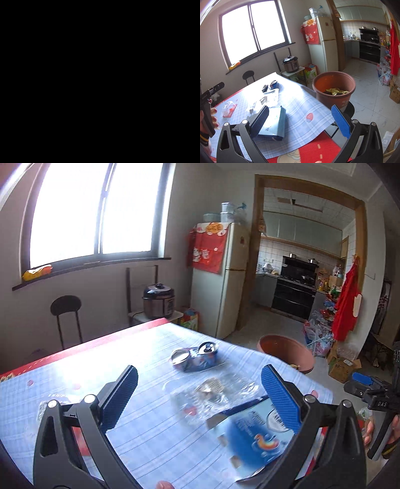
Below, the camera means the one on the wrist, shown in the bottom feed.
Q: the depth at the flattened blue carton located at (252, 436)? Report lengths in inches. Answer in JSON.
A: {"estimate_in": 7.0}
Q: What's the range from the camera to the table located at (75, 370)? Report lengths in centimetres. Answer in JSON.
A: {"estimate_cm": 28.6}
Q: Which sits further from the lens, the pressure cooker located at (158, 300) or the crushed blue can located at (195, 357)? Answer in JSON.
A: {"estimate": "pressure cooker"}
